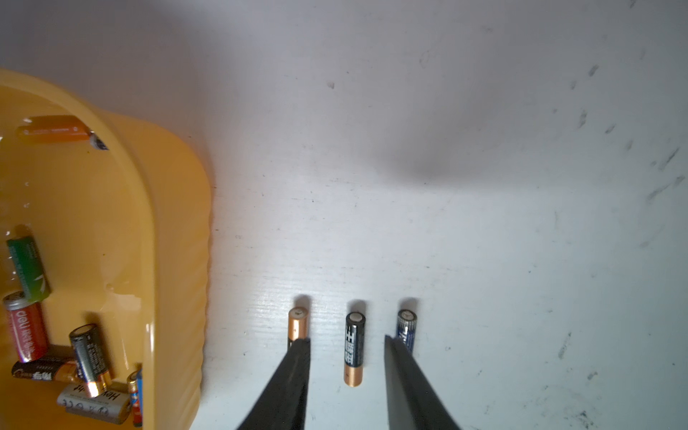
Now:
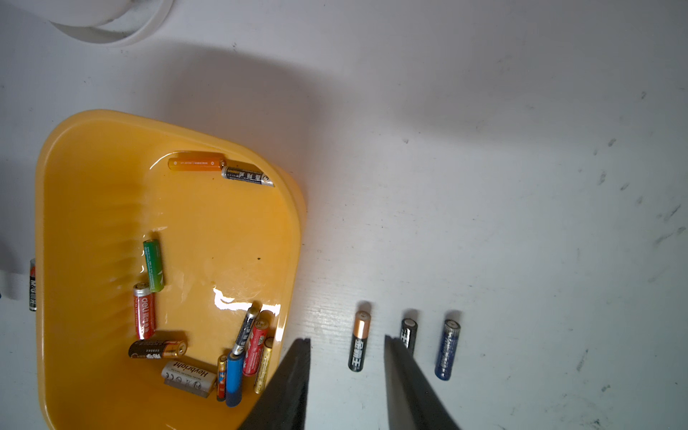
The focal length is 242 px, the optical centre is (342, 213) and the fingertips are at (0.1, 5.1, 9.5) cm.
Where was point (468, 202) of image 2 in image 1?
[417, 162]
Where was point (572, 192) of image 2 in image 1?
[545, 140]
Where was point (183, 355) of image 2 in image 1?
[81, 378]
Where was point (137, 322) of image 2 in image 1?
[16, 342]
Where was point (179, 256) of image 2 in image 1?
[62, 256]
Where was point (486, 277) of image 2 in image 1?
[445, 254]
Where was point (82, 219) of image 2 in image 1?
out of view
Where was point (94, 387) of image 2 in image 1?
out of view
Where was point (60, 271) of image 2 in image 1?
out of view
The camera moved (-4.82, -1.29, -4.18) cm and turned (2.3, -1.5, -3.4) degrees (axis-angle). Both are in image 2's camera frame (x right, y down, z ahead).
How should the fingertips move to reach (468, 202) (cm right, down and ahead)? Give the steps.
Same point in image 1: (417, 162)
Lens distortion: small
Corrected for the turn = (417, 162) rotated by (-2.3, 1.5, 3.4) degrees = (426, 176)
Parallax in x = 426 − 468 = -42 px
Pixels from centre = 426 − 342 = 84 px
Depth = (focal length × move right − pixels from centre × move ahead) ÷ parallax = (242 × (-4.82) − 84 × (-4.18)) ÷ (-42) = (-1166.44 − (-351.12)) ÷ (-42) = -815.32 ÷ (-42) = 19.4 cm
Right of the camera = (x − centre x) × depth ÷ focal length = (468 − 342) × 19.4 ÷ 242 = 10.1 cm
Down from the camera = (y − centre y) × depth ÷ focal length = (202 − 213) × 19.4 ÷ 242 = -0.9 cm
From the fingertips = (right, down, depth) − fingertips = (10.1, -0.9, 19.4) − (0.1, 5.1, 9.5) = (10.0, -6.0, 9.9) cm
Between the fingers? no
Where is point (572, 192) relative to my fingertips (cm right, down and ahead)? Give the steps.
Same point in image 1: (545, 140)
Lens distortion: small, but non-square pixels can throw off triangulation
Depth ≈ 18.6 cm
Right of the camera = (x − centre x) × depth ÷ focal length = (572 − 342) × 18.6 ÷ 242 = 17.7 cm
Down from the camera = (y − centre y) × depth ÷ focal length = (192 − 213) × 18.6 ÷ 242 = -1.6 cm
From the fingertips = (right, down, depth) − fingertips = (17.7, -1.6, 18.6) − (0.1, 5.1, 9.5) = (17.6, -6.7, 9.1) cm
Between the fingers? no
